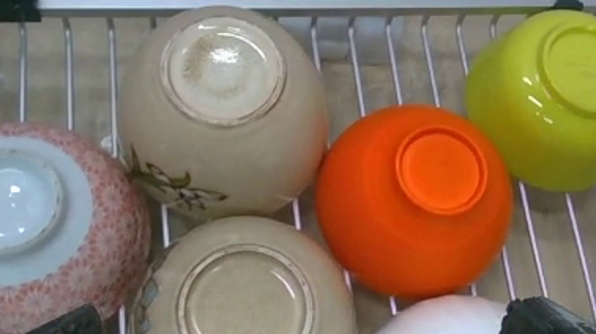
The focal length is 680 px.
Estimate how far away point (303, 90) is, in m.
0.333
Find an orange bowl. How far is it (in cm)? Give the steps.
Position in the image: (412, 204)
Endpoints: (344, 131), (482, 270)
Size in pixels = sqrt((482 - 344)^2 + (270 - 131)^2) = 196 px
Real size: about 10.2 cm
Depth = focal length * real size / size in pixels = 680 * 10.2 / 196 = 35.4 cm
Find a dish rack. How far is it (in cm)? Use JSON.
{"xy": [54, 85], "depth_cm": 41.2}
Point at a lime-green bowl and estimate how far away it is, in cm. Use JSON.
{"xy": [555, 82], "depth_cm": 36.9}
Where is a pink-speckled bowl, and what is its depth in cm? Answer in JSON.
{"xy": [32, 219], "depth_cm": 28.6}
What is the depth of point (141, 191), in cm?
34.9
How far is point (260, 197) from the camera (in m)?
0.340
